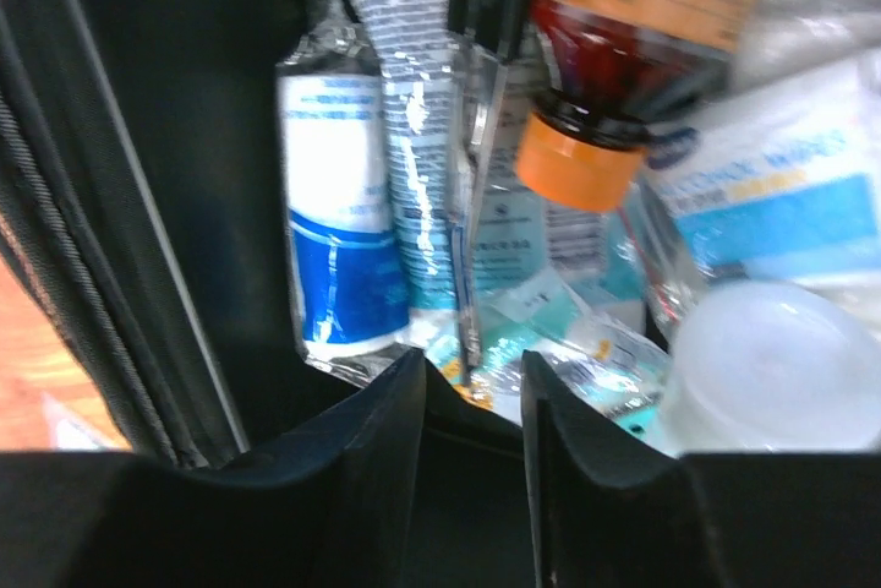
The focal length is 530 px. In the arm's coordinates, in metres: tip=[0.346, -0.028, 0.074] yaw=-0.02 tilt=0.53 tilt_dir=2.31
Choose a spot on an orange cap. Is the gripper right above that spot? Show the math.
Orange cap: pixel (575, 172)
Where the gripper would land: (489, 336)
Error right in the image ≈ 0.024 m
Error up in the image ≈ 0.054 m
Image right, in the arm's axes = (cos(yaw), sin(yaw)) = (cos(-0.02), sin(-0.02)) = (1.000, -0.020)
Image up, in the arm's axes = (-sin(yaw), cos(yaw)) = (0.020, 1.000)
Move = error right × image right + error up × image up = 0.024 × (1.000, -0.020) + 0.054 × (0.020, 1.000) = (0.025, 0.054) m
New position = tip + move = (0.346, -0.028) + (0.025, 0.054) = (0.371, 0.026) m
Length of the move = √(0.025² + 0.054²) = 0.060 m
Lined up (within 0.02 m)? 0.060 ≥ 0.02, so no
